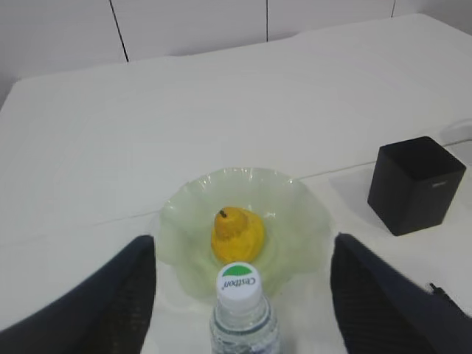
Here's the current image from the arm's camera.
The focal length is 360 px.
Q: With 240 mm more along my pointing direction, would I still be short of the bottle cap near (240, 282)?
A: No.
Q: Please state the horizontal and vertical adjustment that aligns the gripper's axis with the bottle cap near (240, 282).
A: 1 mm left and 94 mm down.
